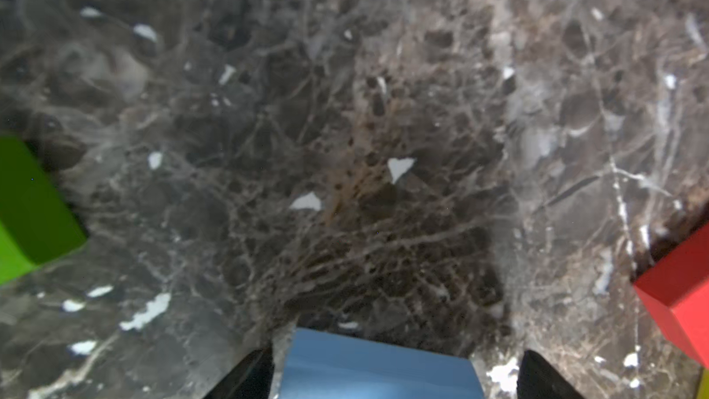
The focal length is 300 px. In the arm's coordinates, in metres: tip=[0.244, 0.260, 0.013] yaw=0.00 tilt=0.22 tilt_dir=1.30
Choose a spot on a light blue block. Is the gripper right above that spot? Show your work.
Light blue block: at (376, 389)
Spot straight below the gripper: (394, 356)
Offset right in the picture ≈ -0.006 m
Offset up in the picture ≈ 0.003 m
Picture right, in the arm's axes = (cos(yaw), sin(yaw)) = (cos(0.00), sin(0.00)) = (1.000, 0.000)
Picture up, in the arm's axes = (-sin(yaw), cos(yaw)) = (0.000, 1.000)
Move = offset right × picture right + offset up × picture up = -0.006 × (1.000, 0.000) + 0.003 × (0.000, 1.000) = (-0.006, 0.003) m
New position = tip + move = (0.244, 0.260) + (-0.006, 0.003) = (0.238, 0.263) m
Length of the move = √((-0.006)² + 0.003²) = 0.007 m
Lined up (within 0.02 m)? 0.007 < 0.02, so yes
